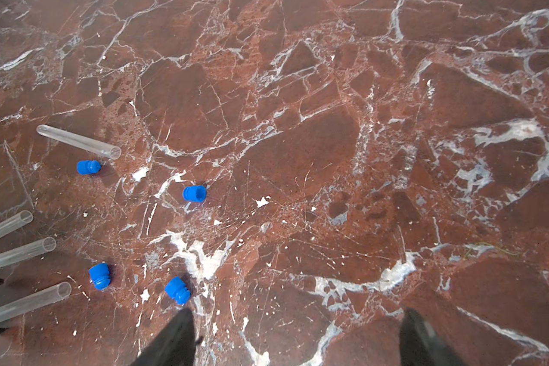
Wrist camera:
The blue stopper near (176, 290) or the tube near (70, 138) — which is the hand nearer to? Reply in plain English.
That's the blue stopper.
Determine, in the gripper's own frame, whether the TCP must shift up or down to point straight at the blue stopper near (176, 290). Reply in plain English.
Shift down.
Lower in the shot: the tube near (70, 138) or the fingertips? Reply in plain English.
In the shot, the fingertips appear lower than the tube near (70, 138).
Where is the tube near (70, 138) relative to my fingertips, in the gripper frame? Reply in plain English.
It's 29.7 cm left, 6.3 cm down and 28.5 cm forward in the gripper's frame.
